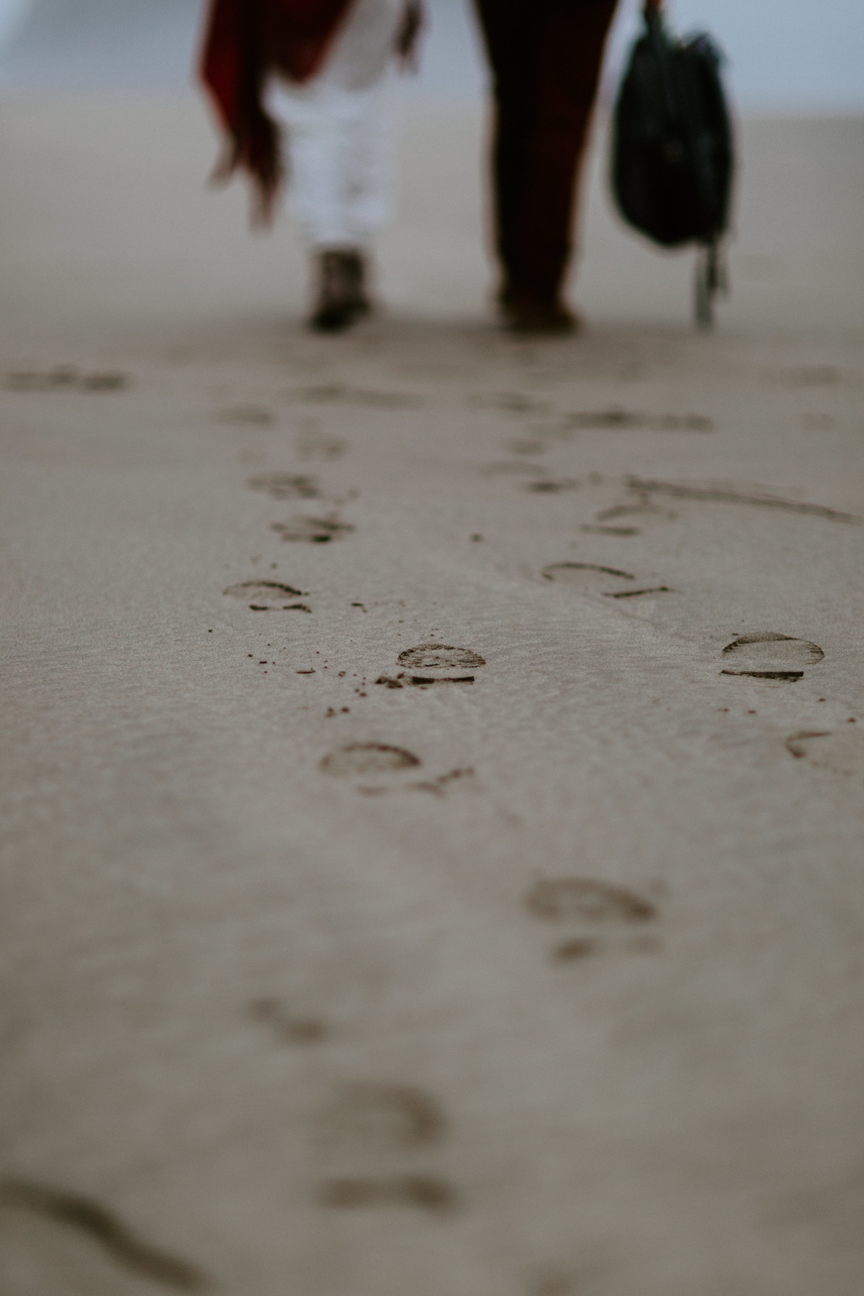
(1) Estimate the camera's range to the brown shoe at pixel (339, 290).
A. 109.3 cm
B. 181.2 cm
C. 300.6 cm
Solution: C.
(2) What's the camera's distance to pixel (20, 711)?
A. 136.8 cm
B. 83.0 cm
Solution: A.
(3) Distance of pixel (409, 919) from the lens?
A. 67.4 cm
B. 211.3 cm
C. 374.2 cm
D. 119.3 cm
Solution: D.
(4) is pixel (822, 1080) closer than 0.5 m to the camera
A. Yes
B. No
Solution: B.
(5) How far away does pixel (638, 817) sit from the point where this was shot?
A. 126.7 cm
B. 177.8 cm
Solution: A.
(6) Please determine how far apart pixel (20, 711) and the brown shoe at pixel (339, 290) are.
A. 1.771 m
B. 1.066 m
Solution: A.
